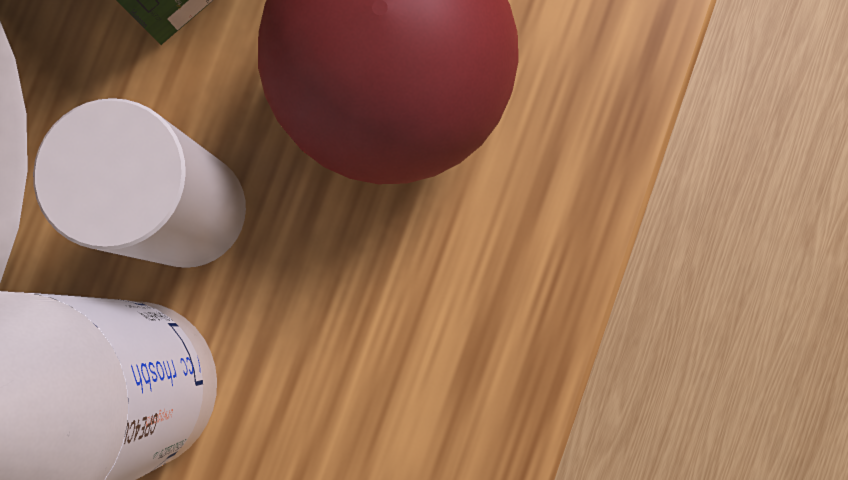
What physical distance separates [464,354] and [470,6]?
0.101 meters

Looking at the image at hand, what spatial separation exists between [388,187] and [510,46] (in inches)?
2.48

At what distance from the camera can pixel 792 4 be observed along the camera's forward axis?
1.091 meters

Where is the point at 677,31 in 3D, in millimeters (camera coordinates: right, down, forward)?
(75, -62, 256)

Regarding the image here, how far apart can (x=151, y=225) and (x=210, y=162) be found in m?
0.034

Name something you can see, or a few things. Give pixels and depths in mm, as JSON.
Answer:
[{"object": "ball", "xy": [388, 81], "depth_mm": 191}]

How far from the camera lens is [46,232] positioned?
0.253m

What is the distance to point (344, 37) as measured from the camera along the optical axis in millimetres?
190

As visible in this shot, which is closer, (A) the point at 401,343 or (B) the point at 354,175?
(B) the point at 354,175

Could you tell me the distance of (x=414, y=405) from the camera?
246 mm

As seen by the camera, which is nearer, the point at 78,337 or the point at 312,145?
the point at 78,337

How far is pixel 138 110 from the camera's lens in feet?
0.632

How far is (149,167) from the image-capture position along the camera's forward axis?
0.191 meters

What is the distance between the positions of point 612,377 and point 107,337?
93.2 cm

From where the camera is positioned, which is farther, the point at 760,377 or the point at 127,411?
the point at 760,377

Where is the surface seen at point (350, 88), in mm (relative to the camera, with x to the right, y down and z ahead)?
(-16, -34, 193)

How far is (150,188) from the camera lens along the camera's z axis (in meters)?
0.191

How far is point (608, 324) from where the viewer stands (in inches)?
41.58
